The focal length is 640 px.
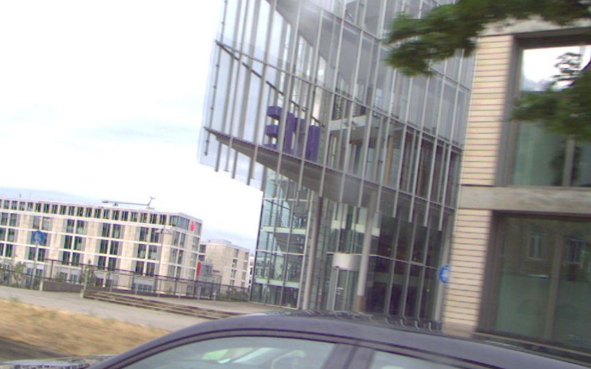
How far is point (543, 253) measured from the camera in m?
15.4

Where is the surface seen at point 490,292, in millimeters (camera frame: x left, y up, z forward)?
(-4141, -2246, 13866)

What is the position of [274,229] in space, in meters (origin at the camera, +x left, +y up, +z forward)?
(1.52, -3.10, 45.42)

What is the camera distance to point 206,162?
27.8m

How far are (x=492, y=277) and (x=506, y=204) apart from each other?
1520 millimetres

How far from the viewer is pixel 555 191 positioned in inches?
532

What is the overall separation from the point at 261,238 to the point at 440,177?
14978 mm

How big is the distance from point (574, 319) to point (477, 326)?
1.83 m

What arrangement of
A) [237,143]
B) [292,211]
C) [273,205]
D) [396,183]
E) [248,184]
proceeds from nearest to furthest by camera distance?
[237,143]
[248,184]
[396,183]
[292,211]
[273,205]

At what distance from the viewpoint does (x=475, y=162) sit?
14.3 m

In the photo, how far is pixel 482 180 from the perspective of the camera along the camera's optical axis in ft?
46.6

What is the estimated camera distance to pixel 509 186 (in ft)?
46.9

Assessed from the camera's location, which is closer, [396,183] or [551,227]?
[551,227]

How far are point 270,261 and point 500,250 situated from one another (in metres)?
31.7

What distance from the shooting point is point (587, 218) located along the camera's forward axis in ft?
44.5

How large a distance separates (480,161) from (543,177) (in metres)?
2.18

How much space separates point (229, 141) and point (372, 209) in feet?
34.2

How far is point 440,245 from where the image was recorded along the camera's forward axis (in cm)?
4106

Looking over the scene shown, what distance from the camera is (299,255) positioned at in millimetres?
48739

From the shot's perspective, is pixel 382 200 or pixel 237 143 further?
pixel 382 200

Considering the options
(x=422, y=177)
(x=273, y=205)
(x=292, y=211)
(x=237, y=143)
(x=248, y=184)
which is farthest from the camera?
(x=273, y=205)

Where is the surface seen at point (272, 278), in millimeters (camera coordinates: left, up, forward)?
(1660, -6434, 45186)
